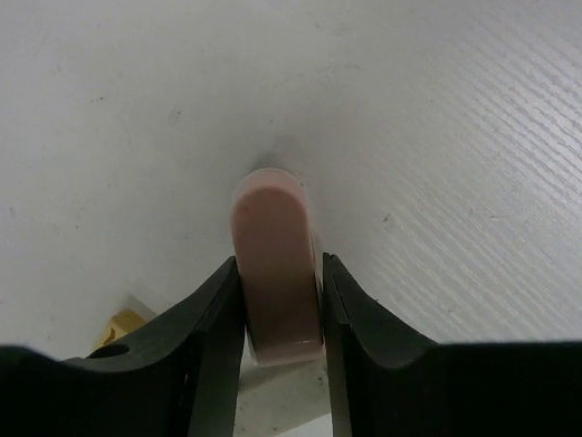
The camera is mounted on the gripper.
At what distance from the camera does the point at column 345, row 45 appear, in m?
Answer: 0.146 meters
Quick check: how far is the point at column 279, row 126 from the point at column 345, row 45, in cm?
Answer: 3.6 centimeters
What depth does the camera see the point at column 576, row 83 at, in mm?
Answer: 131 millimeters
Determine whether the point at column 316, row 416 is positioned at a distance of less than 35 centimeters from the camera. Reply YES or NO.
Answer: YES
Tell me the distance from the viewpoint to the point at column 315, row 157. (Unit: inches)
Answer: 6.1 inches
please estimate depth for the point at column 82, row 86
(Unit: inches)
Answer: 6.9 inches
